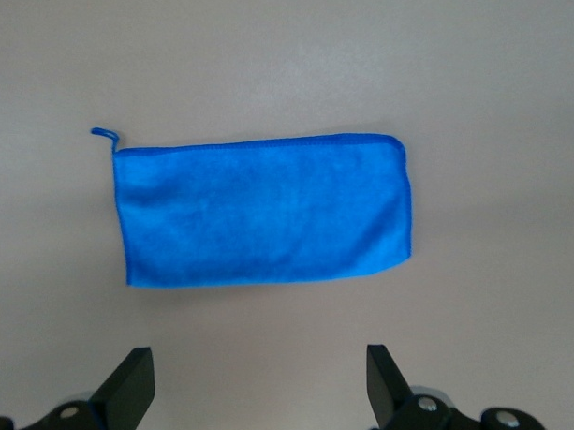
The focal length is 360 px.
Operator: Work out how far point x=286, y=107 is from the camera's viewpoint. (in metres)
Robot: 0.349 metres
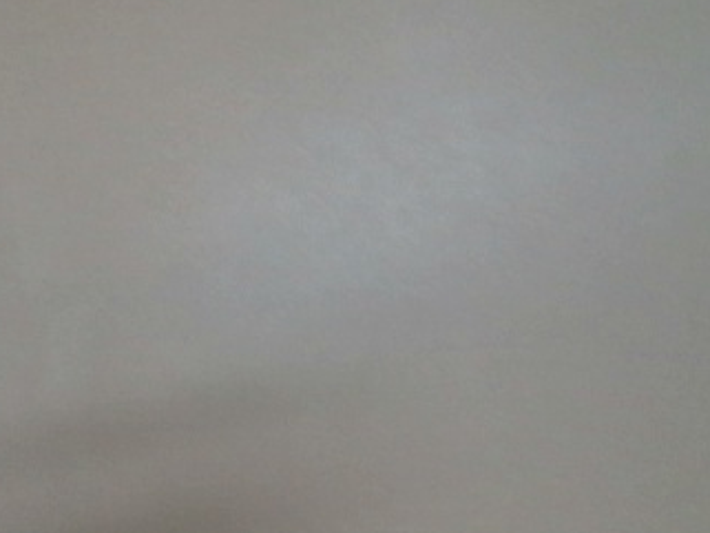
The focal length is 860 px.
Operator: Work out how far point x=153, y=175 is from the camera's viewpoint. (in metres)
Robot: 0.598 metres
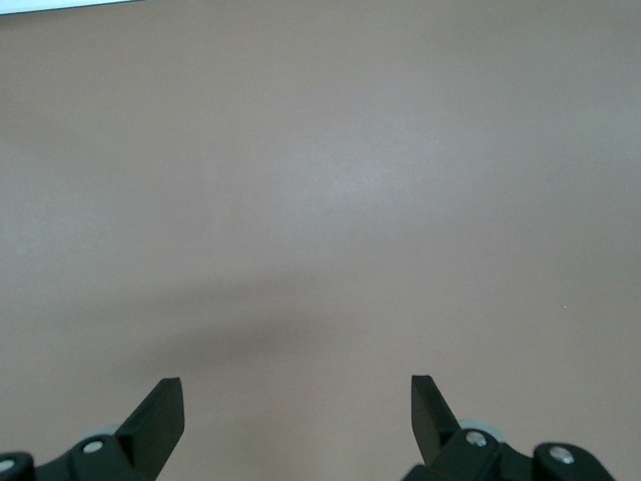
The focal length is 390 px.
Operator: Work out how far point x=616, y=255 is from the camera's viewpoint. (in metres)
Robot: 0.651 metres
